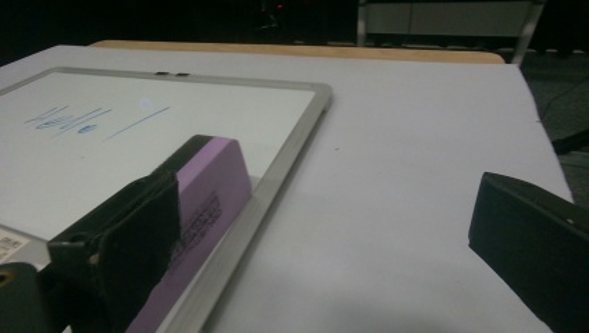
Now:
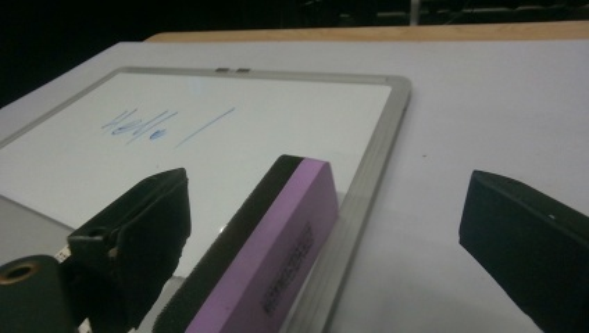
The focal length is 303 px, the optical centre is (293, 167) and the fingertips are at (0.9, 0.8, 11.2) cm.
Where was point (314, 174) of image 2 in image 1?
[221, 148]
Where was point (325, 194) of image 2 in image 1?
[234, 170]
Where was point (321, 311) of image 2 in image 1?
[224, 272]
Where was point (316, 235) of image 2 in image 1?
[224, 207]
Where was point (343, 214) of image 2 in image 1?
[256, 194]
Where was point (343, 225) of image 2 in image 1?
[255, 203]
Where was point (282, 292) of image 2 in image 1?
[185, 253]
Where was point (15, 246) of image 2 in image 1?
out of view
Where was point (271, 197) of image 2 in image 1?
[179, 167]
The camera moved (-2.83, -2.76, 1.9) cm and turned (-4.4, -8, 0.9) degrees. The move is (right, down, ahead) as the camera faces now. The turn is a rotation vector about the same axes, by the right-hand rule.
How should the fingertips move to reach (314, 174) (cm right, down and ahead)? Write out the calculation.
In image 1: (221, 148)
Lens distortion: small
With the camera's turn undone = (221, 148) rotated by (4.4, 8, -0.9) degrees = (264, 126)
Parallax in x = 264 - 314 = -50 px
Pixels from centre = 264 - 293 = -29 px
Depth = (focal length * move right - pixels from centre * move ahead) / parallax = (303 * (-2.83) - (-29) * 1.9) / (-50) = (-857.49 - (-55.1)) / (-50) = -802.39 / (-50) = 16.0 cm
Right of the camera = (x - centre x) * depth / focal length = (314 - 293) * 16.0 / 303 = 1.1 cm
Down from the camera = (y - centre y) * depth / focal length = (174 - 167) * 16.0 / 303 = 0.4 cm
From the fingertips = (right, down, depth) - fingertips = (1.1, 0.4, 16.0) - (0.9, 0.8, 11.2) = (0.2, -0.4, 4.8) cm
Between the fingers? no
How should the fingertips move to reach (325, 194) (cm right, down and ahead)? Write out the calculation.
In image 1: (234, 170)
Lens distortion: small
With the camera's turn undone = (234, 170) rotated by (4.4, 8, -0.9) degrees = (277, 147)
Parallax in x = 277 - 325 = -48 px
Pixels from centre = 277 - 293 = -16 px
Depth = (focal length * move right - pixels from centre * move ahead) / parallax = (303 * (-2.83) - (-16) * 1.9) / (-48) = (-857.49 - (-30.4)) / (-48) = -827.09 / (-48) = 17.2 cm
Right of the camera = (x - centre x) * depth / focal length = (325 - 293) * 17.2 / 303 = 1.8 cm
Down from the camera = (y - centre y) * depth / focal length = (194 - 167) * 17.2 / 303 = 1.5 cm
From the fingertips = (right, down, depth) - fingertips = (1.8, 1.5, 17.2) - (0.9, 0.8, 11.2) = (0.9, 0.7, 6.0) cm
Between the fingers? no
